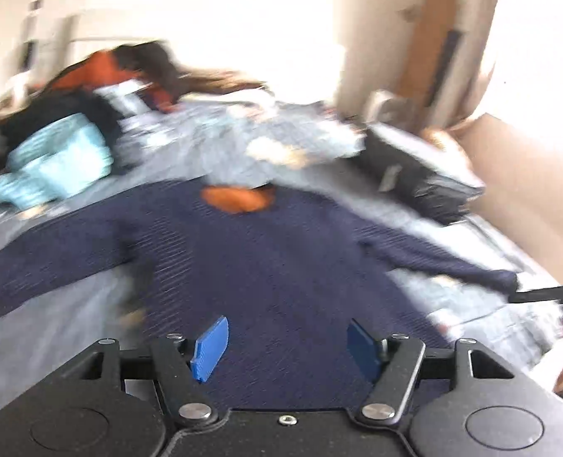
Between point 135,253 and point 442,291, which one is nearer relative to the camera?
point 135,253

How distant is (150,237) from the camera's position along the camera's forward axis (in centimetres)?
45.3

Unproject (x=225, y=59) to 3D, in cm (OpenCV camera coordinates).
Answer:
(-32.2, -97.7, 161.0)

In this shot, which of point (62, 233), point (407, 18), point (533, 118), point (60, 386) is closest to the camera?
point (60, 386)

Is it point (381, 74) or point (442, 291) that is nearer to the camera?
point (442, 291)

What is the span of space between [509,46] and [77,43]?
2506mm

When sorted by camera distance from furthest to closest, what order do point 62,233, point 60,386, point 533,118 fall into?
1. point 533,118
2. point 62,233
3. point 60,386

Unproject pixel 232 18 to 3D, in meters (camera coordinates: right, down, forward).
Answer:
(-0.289, -1.218, 1.511)

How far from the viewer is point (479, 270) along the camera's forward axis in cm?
61.5

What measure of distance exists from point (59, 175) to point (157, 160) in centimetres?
29.9

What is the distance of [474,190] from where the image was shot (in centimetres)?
89.0

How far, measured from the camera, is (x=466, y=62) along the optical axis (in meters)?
1.48

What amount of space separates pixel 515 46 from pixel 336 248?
1999mm

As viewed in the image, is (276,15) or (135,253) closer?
(135,253)

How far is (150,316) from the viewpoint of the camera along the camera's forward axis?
0.33 metres

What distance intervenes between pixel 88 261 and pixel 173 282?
5.13 inches

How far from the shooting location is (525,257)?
0.80m

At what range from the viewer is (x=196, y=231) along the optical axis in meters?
0.50

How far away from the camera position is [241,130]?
3.726 ft

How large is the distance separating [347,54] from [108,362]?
2224mm

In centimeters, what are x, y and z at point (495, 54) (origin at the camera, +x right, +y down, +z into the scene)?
(126.7, -107.4, 134.4)

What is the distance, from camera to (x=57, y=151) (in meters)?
0.46

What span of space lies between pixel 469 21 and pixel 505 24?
0.857 feet
